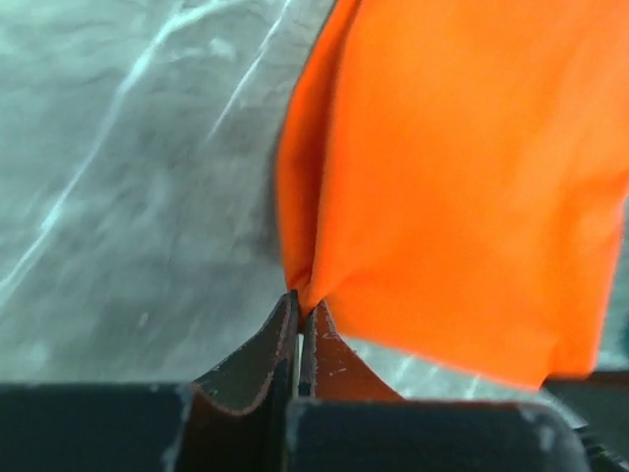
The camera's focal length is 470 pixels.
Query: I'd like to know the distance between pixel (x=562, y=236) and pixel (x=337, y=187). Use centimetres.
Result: about 15.4 cm
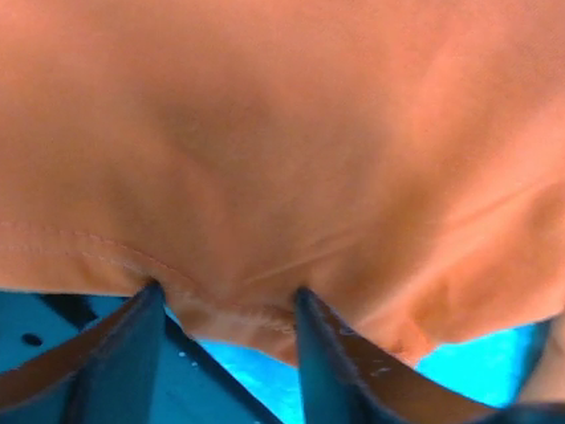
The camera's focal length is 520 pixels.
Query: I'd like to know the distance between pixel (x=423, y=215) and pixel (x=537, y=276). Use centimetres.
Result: about 4.0 cm
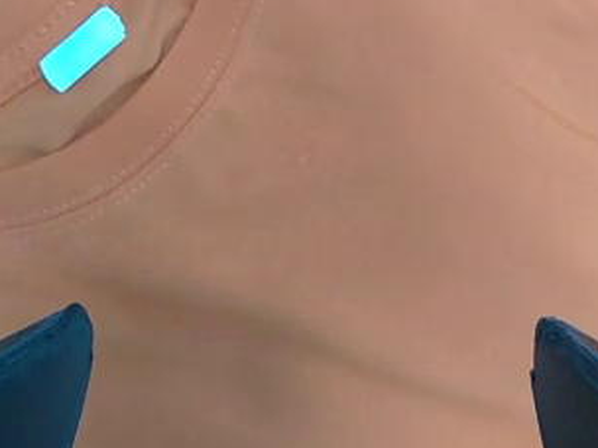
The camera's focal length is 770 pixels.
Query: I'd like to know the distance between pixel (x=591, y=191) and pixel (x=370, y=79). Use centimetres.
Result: about 11.5 cm
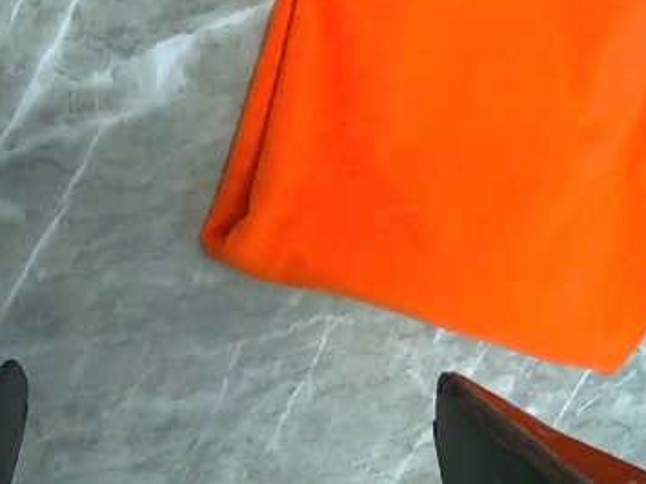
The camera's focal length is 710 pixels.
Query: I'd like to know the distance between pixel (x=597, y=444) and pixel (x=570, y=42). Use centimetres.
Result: about 21.7 cm
